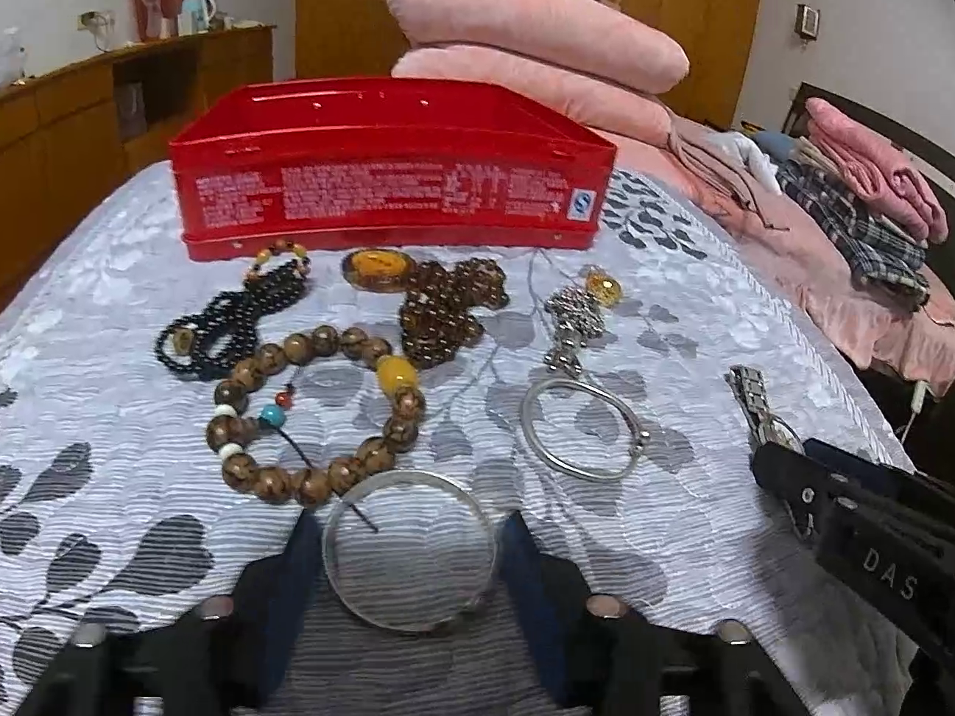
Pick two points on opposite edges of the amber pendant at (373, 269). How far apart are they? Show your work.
True span ≈ 3.4 cm
Edge pixels: (341, 268), (411, 272)
Span in the image = √((411 - 341)² + (272 - 268)²) = 70 px
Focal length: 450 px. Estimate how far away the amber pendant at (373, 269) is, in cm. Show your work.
Depth = focal length × true span / span in the image = 450 × 3.4 / 70 = 21.9 cm
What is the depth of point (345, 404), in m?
0.156
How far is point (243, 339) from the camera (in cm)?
16.8
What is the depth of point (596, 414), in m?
0.162
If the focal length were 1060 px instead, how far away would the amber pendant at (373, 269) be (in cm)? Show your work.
Depth = focal length × true span / span in the image = 1060 × 3.4 / 70 = 51.5 cm
